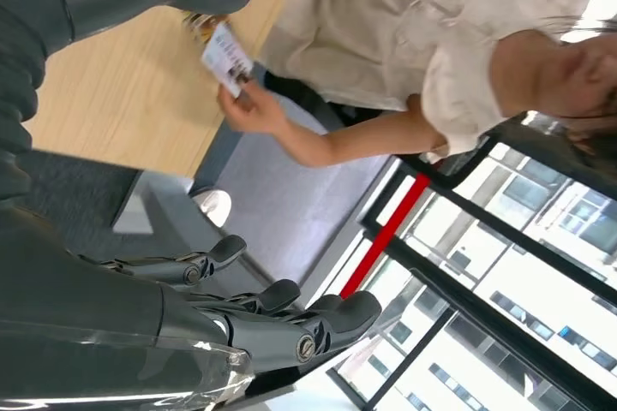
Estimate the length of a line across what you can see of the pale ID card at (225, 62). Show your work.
True span ≈ 5.8 cm
Endpoints: (213, 73), (242, 49)
Apparent span = √((242 − 213)² + (73 − 49)²) = 38 px
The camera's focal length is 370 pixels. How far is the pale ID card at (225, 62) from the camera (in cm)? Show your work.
Distance from the camera = focal length × true span ÷ apparent span = 370 × 5.8 ÷ 38 = 56.5 cm
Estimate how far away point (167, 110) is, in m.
0.54
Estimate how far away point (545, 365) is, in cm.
244.7
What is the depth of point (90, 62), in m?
0.43
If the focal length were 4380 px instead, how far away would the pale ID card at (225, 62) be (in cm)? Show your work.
Distance from the camera = focal length × true span ÷ apparent span = 4380 × 5.8 ÷ 38 = 668.5 cm
